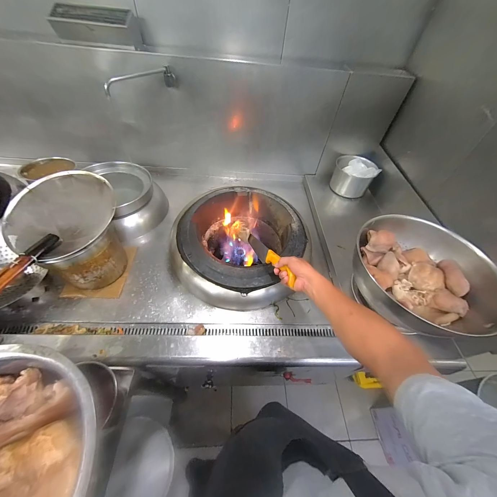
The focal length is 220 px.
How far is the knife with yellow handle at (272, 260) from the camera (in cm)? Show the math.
Edge pixels: (247, 238), (295, 281)
Actual size ≈ 19.7 cm
Apparent size = sqrt((295 - 247)^2 + (281 - 238)^2) = 64 px
Distance = focal length * actual size / apparent size = 220 * 19.7 / 64 = 67.7 cm
